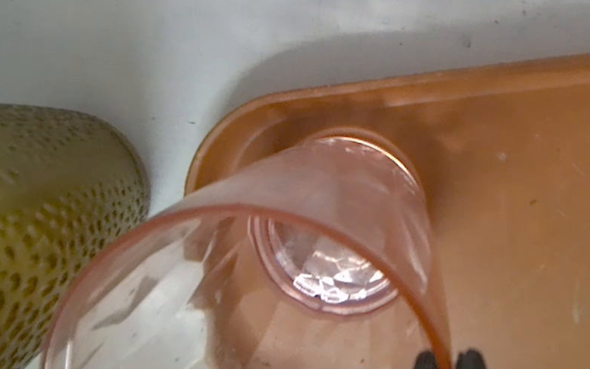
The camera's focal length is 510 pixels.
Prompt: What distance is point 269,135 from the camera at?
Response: 17.1 centimetres.

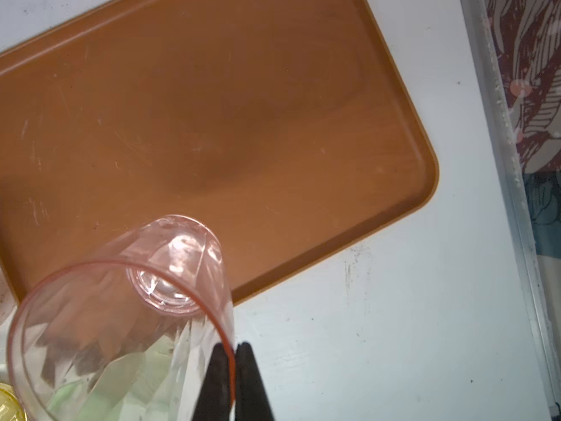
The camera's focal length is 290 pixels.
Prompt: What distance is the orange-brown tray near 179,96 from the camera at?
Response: 24.2 centimetres.

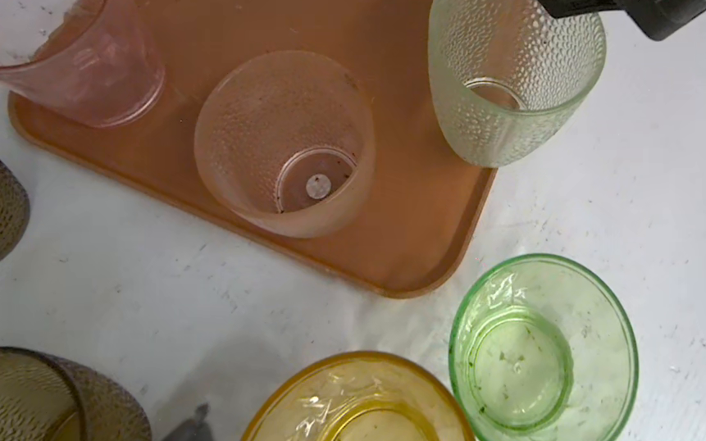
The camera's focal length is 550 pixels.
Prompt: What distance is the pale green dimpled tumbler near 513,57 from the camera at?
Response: 26.0 centimetres.

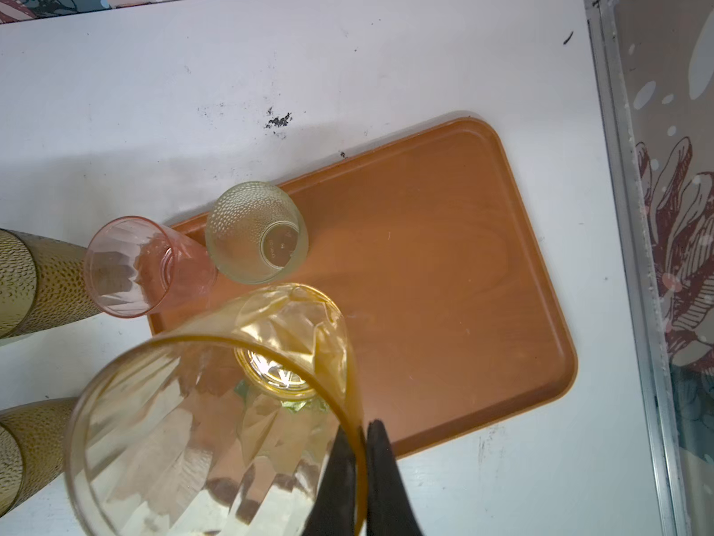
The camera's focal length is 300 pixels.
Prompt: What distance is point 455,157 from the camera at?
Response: 30.0 centimetres.

